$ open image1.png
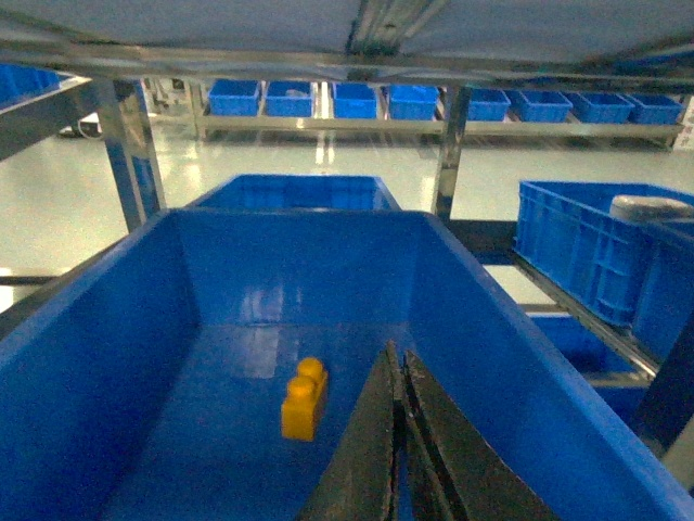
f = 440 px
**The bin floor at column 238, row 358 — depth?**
55.3 centimetres

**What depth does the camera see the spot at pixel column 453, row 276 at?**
44.9 centimetres

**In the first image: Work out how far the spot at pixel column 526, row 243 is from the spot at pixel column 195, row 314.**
73.3 centimetres

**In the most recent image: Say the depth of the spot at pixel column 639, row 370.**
65.0 centimetres

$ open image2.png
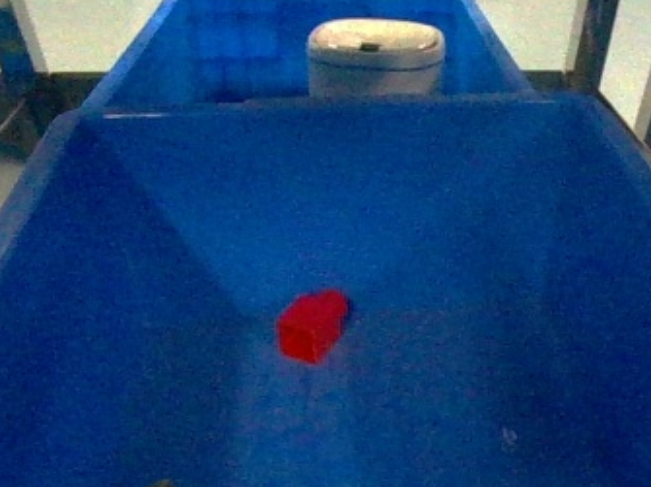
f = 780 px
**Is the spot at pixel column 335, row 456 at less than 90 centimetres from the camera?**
yes

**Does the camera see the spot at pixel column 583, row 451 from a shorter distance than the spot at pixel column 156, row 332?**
yes

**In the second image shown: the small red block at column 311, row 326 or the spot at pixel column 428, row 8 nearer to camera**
the small red block at column 311, row 326

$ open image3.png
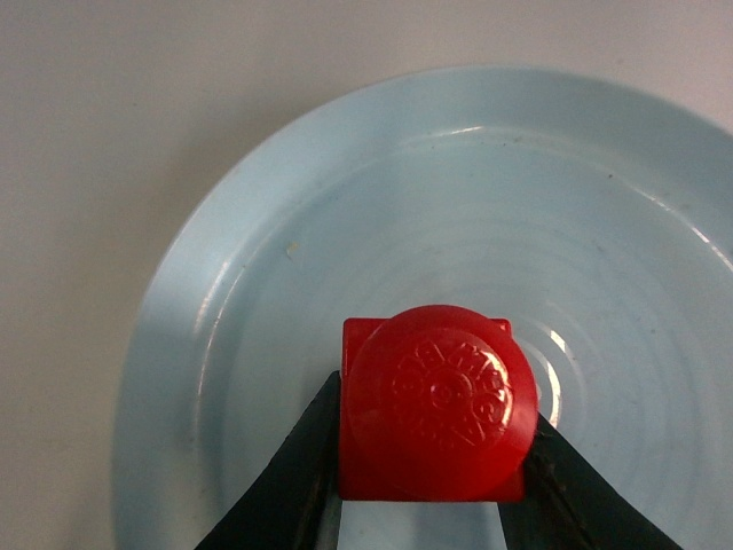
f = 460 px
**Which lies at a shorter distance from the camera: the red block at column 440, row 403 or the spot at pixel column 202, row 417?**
the red block at column 440, row 403

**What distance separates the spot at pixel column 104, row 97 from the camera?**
17.1 centimetres

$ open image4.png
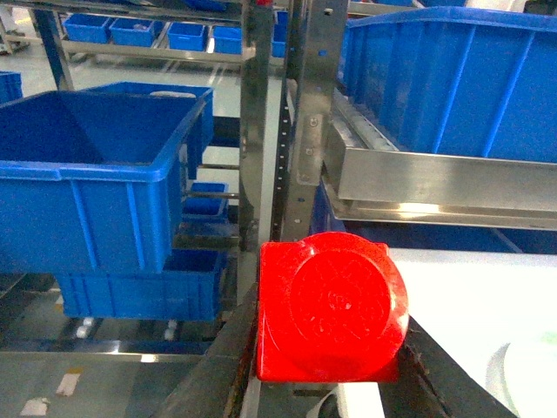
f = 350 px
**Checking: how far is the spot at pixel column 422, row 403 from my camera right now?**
6.5 centimetres

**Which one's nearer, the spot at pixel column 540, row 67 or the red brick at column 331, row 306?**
the red brick at column 331, row 306

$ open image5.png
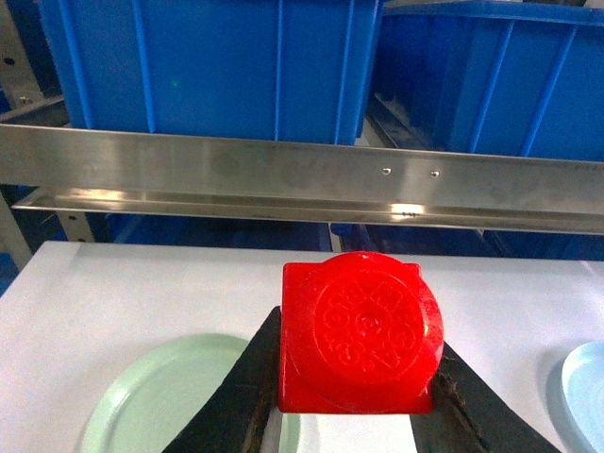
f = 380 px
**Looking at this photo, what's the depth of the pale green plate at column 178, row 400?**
35.7 centimetres

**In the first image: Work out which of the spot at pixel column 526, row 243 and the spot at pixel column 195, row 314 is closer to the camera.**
the spot at pixel column 195, row 314

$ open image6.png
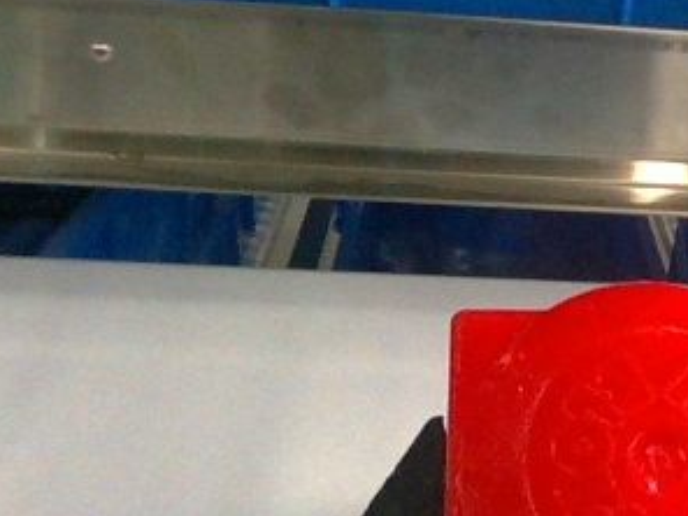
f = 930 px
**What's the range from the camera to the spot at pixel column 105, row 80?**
45.7 centimetres

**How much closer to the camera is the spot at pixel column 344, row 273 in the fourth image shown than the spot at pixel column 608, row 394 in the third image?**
4.8 centimetres

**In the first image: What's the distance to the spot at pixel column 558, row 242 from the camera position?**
85.1 centimetres

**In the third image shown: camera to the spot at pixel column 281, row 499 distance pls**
6.5 centimetres

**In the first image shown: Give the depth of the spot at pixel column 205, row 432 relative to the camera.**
44.0 centimetres

